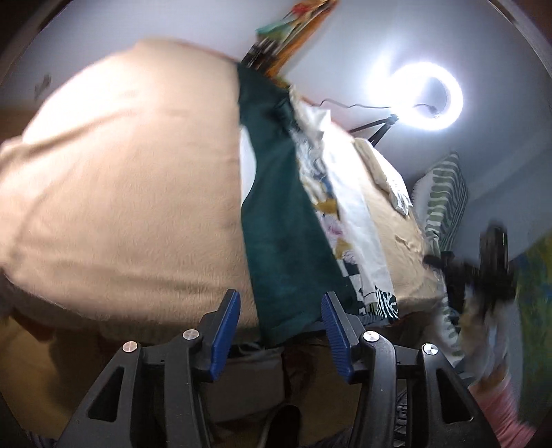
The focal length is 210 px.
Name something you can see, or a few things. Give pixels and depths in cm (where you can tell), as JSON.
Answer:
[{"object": "white printed garment", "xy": [348, 206], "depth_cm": 32.7}, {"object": "beige bed blanket", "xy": [131, 179], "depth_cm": 13.0}, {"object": "green striped pillow", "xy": [445, 200], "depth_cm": 84.8}, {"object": "long dark green cloth", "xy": [279, 220], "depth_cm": 21.0}, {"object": "lit ring light", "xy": [427, 96]}]

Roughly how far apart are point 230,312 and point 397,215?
0.582 metres

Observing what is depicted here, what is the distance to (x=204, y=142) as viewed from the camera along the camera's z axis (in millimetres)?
194

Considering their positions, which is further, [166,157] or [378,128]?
[378,128]

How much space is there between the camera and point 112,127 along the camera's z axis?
5.04 inches

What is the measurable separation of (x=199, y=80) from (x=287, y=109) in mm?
181

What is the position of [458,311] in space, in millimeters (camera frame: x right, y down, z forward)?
(1077, 440, 904)

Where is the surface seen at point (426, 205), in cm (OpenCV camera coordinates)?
(75.7, -17.2, 91.4)

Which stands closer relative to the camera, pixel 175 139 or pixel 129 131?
pixel 129 131

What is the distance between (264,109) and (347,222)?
0.225 meters

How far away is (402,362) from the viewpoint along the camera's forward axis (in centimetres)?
6.3

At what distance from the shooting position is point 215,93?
0.804 ft

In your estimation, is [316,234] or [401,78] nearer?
[316,234]

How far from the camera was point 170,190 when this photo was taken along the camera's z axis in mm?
151

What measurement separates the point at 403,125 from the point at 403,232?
0.529m

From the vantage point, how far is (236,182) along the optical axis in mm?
200

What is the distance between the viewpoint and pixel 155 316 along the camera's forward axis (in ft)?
0.367

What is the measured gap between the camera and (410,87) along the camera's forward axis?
1.552 ft
